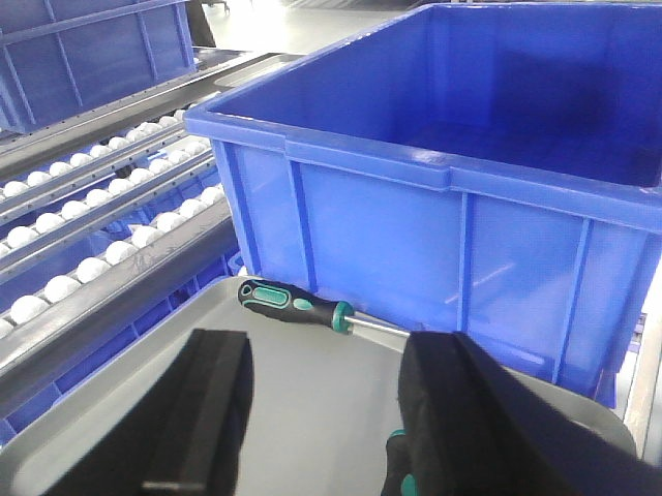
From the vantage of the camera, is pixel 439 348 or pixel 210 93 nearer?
pixel 439 348

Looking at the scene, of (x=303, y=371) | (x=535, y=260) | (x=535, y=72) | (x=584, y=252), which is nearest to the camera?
(x=584, y=252)

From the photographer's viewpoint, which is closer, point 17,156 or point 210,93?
point 17,156

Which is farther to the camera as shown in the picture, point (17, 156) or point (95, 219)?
point (17, 156)

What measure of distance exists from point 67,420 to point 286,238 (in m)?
0.208

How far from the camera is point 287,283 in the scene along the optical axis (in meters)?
0.467

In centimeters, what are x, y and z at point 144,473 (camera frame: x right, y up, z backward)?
(-2.6, -3.4, -7.2)

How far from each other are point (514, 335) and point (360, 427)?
12.0 centimetres

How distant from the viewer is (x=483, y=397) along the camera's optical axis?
0.089 metres

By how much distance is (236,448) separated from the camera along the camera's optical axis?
0.100m

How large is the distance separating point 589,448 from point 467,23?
71.2 cm

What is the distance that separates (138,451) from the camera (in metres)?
0.077

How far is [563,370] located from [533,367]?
20 millimetres

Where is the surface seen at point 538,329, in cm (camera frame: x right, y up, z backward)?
(13.4, -6.4, -33.1)

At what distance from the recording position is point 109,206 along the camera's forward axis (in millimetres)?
707

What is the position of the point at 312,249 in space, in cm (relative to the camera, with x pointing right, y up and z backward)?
(-1.5, -1.6, -42.3)

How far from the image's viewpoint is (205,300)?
1.517ft

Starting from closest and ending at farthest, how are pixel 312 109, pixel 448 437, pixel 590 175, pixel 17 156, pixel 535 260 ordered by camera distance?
pixel 448 437 → pixel 535 260 → pixel 312 109 → pixel 590 175 → pixel 17 156

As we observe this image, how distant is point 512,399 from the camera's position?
0.284 ft

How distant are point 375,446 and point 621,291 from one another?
174 mm

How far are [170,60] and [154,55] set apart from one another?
0.043m

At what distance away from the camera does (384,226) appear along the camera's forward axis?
1.184 ft

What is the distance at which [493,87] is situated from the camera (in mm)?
716
